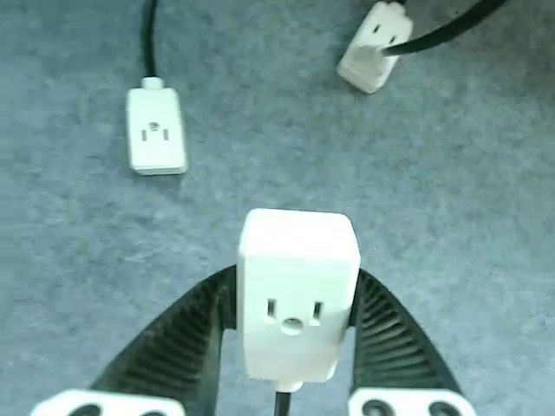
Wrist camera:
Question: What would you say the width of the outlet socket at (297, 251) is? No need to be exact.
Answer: 0.03 m or so.

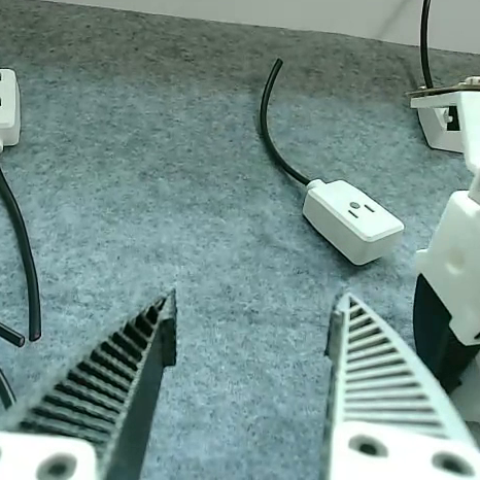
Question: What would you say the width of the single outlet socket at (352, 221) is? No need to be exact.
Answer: 0.03 m or so.

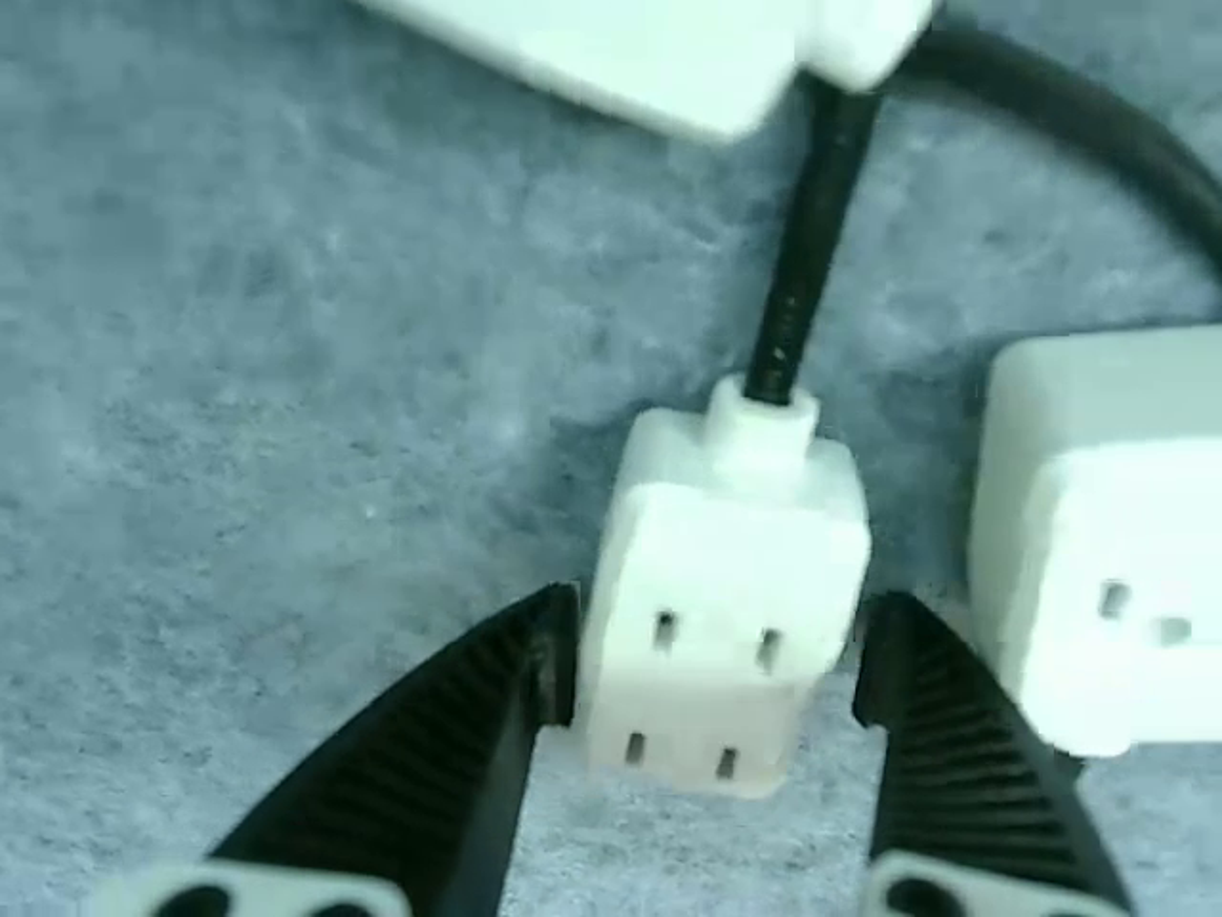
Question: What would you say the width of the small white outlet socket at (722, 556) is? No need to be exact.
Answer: 0.03 m or so.

